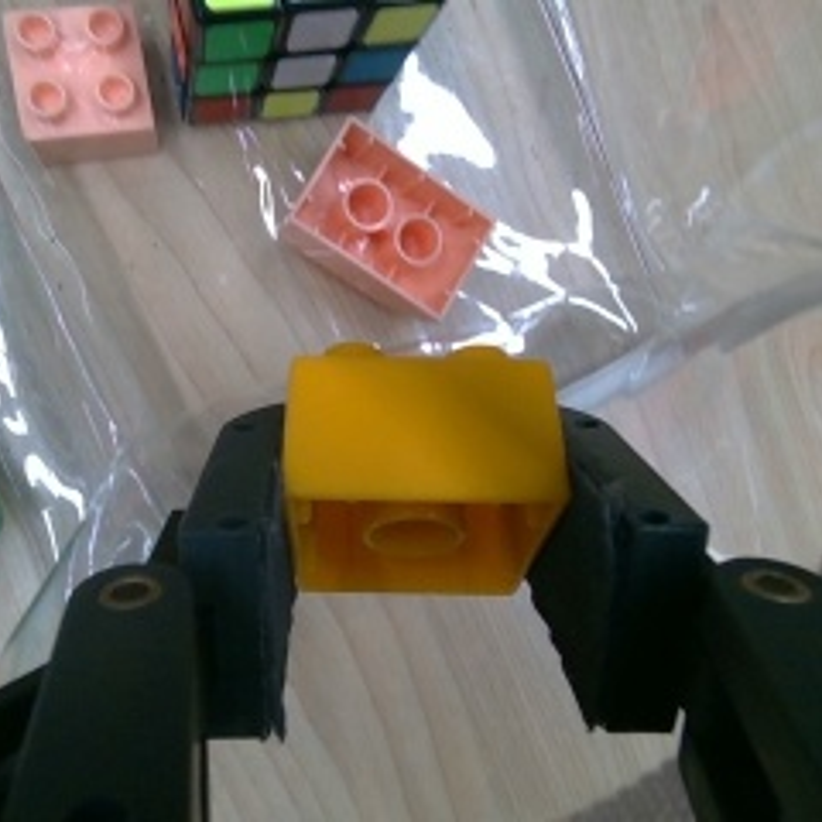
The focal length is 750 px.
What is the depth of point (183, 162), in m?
0.204
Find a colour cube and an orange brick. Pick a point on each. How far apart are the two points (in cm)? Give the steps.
Colour cube: at (275, 59), depth ~ 17.3 cm
Orange brick: at (73, 46), depth ~ 18.0 cm
Offset across the image ~ 5.1 cm
Depth offset = 18.0 - 17.3 = 0.7 cm
Straight-line distance = sqrt(offset across the image**2 + depth offset**2) = sqrt(5.1**2 + 0.7**2) = 5.1 cm
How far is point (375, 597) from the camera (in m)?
0.214
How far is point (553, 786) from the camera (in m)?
0.224
